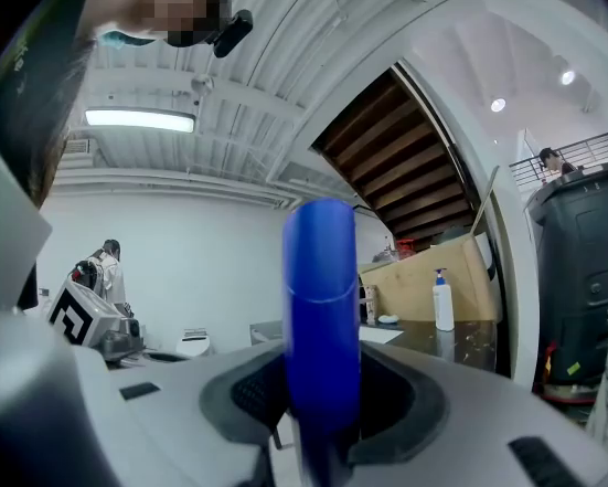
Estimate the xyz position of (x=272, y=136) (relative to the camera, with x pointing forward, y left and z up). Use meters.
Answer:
(2.007, 0.439, 1.397)

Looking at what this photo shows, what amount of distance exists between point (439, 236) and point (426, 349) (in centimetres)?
136.3

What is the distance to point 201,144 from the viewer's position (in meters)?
1.954

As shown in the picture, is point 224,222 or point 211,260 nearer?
point 211,260

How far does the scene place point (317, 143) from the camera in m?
2.042

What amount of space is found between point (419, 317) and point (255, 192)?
2.735 metres

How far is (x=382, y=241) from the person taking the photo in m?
3.975

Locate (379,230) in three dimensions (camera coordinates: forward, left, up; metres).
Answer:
(4.083, -1.950, 0.369)

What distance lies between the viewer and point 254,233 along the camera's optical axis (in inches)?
111.86

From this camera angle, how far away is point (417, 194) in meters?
1.933

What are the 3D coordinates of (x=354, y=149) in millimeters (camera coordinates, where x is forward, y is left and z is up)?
(1865, -598, 1168)

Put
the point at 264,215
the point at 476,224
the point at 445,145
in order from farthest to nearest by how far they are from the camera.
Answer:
the point at 264,215, the point at 445,145, the point at 476,224

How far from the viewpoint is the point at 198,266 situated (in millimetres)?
2276

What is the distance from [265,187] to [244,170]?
446mm

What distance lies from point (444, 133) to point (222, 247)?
347.1 cm

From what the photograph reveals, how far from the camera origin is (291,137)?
69.59 inches

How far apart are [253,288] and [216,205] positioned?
1.497 metres

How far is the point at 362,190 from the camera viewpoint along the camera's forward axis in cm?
231.3

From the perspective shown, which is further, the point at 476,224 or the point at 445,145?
the point at 445,145

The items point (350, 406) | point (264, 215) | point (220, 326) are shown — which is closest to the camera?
point (350, 406)

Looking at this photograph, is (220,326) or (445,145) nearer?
(445,145)

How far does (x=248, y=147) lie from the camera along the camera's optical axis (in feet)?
6.681

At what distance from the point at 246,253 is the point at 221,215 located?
75.6 centimetres
